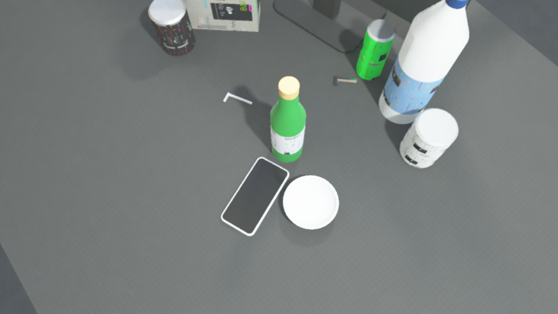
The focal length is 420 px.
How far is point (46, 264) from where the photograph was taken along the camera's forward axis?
739 mm

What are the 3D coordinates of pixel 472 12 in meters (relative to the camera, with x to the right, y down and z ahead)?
(0.442, -0.329, 0.947)

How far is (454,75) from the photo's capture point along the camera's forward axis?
884 millimetres

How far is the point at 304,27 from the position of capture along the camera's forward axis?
923 millimetres

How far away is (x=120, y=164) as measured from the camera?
81.1cm

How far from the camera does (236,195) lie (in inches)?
30.59

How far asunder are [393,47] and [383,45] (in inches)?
6.32

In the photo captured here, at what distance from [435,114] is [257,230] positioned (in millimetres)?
376

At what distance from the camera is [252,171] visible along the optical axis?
79.5cm

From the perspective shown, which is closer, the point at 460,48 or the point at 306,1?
the point at 460,48

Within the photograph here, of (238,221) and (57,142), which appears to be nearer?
(238,221)

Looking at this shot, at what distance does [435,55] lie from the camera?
2.070 ft

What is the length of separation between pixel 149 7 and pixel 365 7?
1.541 ft

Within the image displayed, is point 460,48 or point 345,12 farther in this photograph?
point 345,12

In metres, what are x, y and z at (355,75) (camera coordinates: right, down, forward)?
(0.164, -0.174, 0.886)

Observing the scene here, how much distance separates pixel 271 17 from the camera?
3.101 ft

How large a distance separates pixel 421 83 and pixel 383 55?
4.96 inches
